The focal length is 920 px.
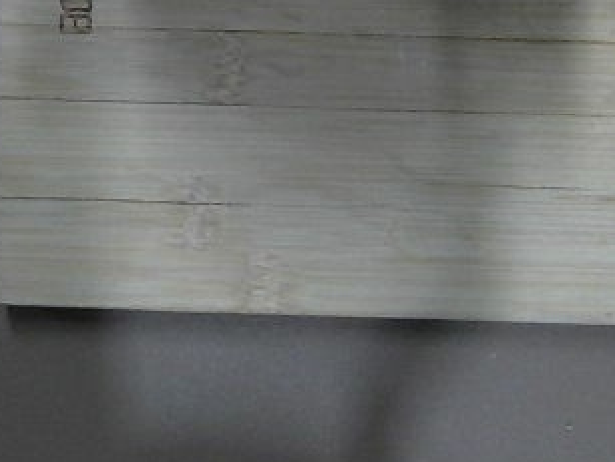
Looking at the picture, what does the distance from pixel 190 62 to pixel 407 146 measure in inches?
2.81

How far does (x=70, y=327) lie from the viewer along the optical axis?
30.0 cm

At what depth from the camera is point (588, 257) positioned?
0.966 feet

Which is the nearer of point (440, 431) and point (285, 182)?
point (285, 182)

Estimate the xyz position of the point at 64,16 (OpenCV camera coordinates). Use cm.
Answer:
(-7.4, -6.5, 27.2)

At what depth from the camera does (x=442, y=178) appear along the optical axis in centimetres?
28.7

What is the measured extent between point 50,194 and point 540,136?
152mm

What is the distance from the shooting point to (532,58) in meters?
0.284

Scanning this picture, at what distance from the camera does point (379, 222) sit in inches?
11.35

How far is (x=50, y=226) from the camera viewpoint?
0.281 meters

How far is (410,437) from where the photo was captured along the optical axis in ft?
1.027

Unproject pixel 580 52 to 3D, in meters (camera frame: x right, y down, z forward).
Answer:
(0.083, -0.055, 0.285)

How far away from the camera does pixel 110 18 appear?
10.75 inches

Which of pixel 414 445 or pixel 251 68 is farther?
pixel 414 445

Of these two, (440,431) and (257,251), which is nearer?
(257,251)

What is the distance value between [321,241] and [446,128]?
2.04 inches

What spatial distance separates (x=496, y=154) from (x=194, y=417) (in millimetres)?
129

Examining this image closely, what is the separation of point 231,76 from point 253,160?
0.087 feet

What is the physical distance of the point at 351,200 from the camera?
0.287 metres

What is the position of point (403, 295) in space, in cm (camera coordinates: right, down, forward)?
(2.9, 2.0, 29.2)

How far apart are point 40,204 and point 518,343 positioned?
0.160 meters
